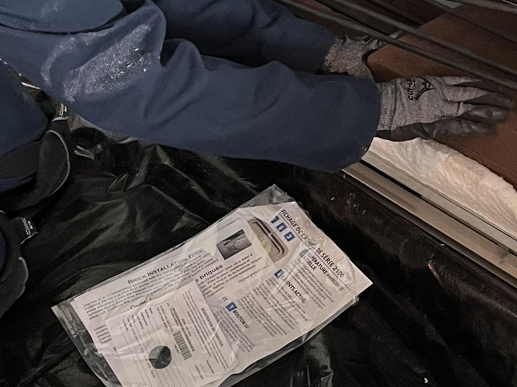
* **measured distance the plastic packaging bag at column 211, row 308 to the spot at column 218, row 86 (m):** 0.32
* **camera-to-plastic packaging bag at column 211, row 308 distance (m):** 1.40
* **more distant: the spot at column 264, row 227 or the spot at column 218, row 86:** spot at column 264, row 227
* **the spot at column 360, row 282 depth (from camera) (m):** 1.40
